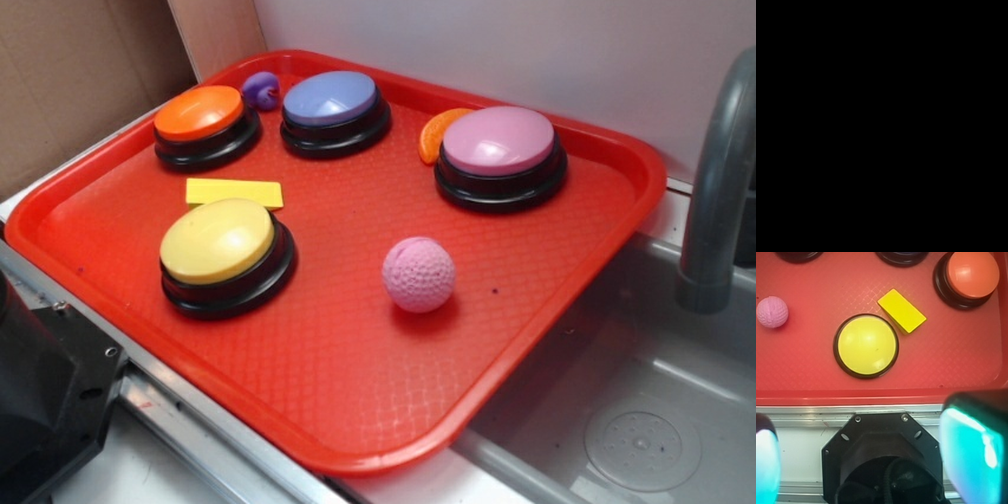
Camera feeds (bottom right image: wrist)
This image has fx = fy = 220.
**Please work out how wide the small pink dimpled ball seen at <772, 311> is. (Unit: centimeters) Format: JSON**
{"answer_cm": 4.2}

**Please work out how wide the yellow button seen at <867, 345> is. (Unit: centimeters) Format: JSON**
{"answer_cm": 8.6}

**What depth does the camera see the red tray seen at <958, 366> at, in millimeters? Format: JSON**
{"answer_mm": 313}

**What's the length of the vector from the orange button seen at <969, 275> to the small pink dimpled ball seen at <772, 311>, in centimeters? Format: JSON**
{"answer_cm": 27.3}

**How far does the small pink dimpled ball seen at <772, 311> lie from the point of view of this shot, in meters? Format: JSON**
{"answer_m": 0.286}

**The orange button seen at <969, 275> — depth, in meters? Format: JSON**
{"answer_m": 0.290}

